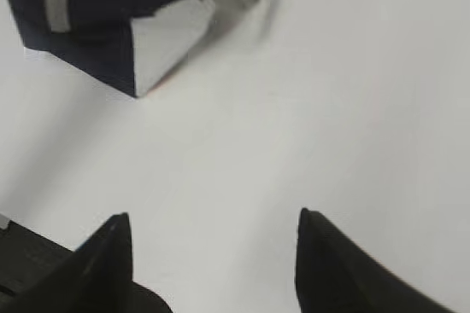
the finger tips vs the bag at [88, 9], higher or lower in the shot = Lower.
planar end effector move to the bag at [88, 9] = Left 91 mm, then up 41 mm.
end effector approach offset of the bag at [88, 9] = 242 mm.
